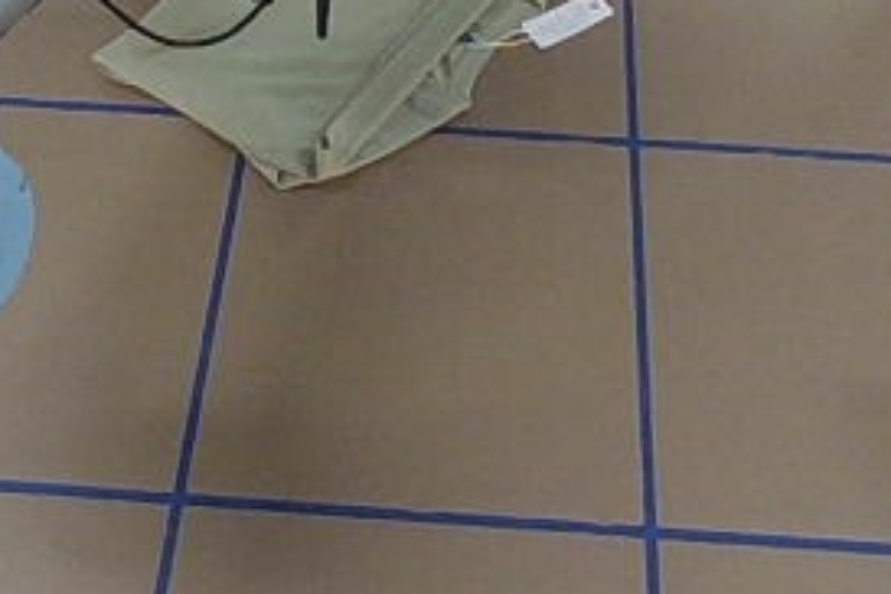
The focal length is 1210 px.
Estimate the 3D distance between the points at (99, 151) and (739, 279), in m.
0.644
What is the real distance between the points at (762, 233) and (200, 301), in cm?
54.5
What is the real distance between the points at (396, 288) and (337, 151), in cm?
15.4
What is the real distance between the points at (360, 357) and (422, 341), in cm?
5.8
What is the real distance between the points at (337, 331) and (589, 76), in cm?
39.7
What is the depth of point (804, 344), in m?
1.103
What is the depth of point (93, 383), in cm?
108.0
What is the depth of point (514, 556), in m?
0.992
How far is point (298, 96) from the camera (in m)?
1.257
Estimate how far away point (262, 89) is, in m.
1.257
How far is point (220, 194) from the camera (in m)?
1.197
